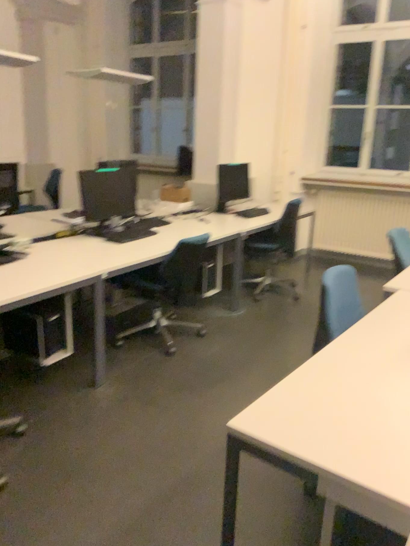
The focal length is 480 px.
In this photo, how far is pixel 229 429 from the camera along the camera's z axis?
132cm

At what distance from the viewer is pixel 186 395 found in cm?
286

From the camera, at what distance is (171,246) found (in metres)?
3.22

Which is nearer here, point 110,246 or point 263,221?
point 110,246

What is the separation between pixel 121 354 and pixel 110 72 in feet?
6.93

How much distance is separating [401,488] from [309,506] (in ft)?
3.29

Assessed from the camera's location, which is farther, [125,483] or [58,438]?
[58,438]

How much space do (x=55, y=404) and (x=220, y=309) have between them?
72.1 inches

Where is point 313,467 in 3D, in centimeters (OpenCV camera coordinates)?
(27, 48, 119)

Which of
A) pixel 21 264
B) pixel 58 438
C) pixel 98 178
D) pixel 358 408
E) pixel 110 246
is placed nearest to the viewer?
pixel 358 408

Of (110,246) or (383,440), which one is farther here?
(110,246)

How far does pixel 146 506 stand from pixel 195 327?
6.22ft

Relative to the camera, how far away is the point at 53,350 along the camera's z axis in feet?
9.72

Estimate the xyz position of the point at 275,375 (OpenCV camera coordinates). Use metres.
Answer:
(0.46, 0.67, 3.16)

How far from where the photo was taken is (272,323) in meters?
3.99

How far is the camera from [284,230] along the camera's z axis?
4.45 meters

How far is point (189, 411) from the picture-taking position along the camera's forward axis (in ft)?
8.86

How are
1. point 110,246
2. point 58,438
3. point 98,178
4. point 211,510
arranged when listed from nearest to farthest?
point 211,510 < point 58,438 < point 110,246 < point 98,178

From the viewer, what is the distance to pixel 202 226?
4.00 metres

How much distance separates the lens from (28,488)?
210 cm

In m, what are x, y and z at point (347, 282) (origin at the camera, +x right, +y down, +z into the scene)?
(0.62, 0.04, 2.09)

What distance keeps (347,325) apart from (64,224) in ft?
8.80

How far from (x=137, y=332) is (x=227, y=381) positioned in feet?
2.91
